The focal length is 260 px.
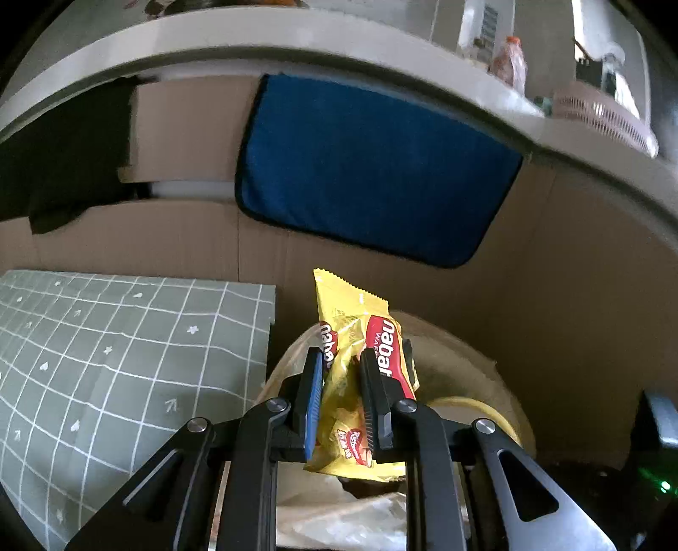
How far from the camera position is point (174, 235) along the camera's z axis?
0.29 meters

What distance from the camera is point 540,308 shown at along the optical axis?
0.997 feet

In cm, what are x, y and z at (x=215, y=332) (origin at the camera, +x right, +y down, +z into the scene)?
(-13.6, 5.1, 26.1)

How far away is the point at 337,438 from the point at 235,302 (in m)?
0.25

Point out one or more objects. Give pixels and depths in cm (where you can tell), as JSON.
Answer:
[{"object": "hanging blue towel", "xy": [373, 170], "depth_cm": 28.1}, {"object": "yellow snack wrapper", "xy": [373, 339], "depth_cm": 13.2}, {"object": "grey-green checked cloth", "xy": [106, 348]}, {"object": "pale countertop", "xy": [297, 43]}, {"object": "pale bag", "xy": [487, 373], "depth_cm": 24.8}, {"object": "cardboard wall", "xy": [551, 276], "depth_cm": 28.5}]

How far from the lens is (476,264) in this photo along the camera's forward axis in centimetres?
39.6

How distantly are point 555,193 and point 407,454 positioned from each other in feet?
1.33

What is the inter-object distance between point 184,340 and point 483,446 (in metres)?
0.28

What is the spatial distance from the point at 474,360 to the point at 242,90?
39.4 centimetres

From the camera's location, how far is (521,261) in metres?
0.34

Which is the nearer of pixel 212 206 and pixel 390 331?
pixel 390 331

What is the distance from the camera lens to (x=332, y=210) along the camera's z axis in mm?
304

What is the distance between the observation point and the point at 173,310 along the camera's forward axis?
269mm

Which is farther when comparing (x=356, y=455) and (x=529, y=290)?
(x=529, y=290)

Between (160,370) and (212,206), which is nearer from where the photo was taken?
(160,370)

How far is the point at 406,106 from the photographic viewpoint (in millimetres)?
241

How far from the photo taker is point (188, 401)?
187 mm

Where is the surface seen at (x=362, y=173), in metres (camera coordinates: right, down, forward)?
(0.026, -0.130, 0.282)
